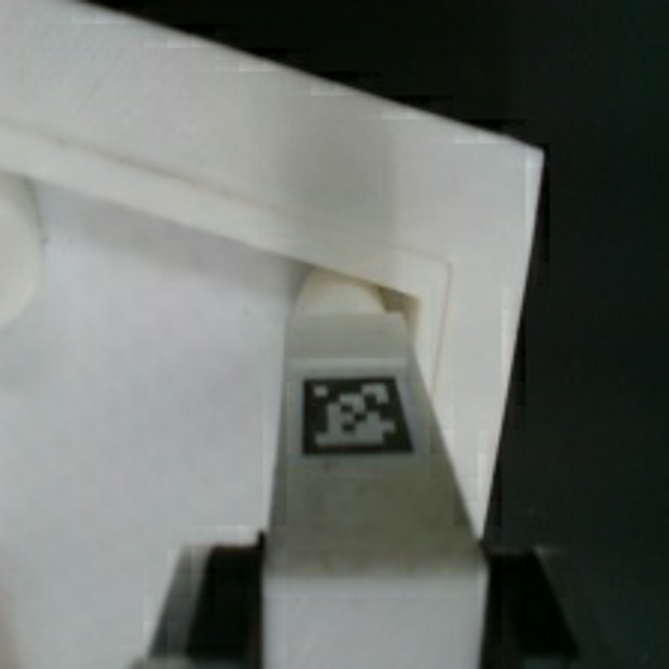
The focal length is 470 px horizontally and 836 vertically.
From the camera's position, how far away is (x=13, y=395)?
0.162m

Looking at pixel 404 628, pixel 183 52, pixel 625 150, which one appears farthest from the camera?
pixel 625 150

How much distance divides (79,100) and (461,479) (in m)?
0.120

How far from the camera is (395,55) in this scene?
14.6 cm

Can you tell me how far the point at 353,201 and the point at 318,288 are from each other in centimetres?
2.0

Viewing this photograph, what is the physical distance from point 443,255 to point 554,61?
55 millimetres

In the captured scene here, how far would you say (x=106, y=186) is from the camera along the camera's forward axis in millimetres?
125

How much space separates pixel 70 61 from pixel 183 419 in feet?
0.239

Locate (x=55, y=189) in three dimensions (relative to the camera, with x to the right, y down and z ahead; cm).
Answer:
(-8.9, -2.5, 14.9)

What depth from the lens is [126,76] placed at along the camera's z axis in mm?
120

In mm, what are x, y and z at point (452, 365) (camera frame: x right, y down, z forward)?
(32, 6, 134)

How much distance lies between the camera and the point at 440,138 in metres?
0.124

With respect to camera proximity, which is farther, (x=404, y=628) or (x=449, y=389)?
(x=449, y=389)

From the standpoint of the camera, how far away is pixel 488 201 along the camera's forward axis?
127 millimetres

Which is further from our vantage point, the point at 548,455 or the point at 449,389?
the point at 548,455

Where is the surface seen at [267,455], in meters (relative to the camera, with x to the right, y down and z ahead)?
(-0.026, 0.025, 0.167)

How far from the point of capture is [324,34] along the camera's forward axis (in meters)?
0.145

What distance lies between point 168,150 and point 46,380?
7.6 cm

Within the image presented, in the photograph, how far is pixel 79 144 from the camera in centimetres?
12.4

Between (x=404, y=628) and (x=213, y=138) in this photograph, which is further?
(x=213, y=138)

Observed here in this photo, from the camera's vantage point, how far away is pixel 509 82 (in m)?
0.148

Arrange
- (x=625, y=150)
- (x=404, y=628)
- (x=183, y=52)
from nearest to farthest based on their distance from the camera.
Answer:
(x=404, y=628), (x=183, y=52), (x=625, y=150)
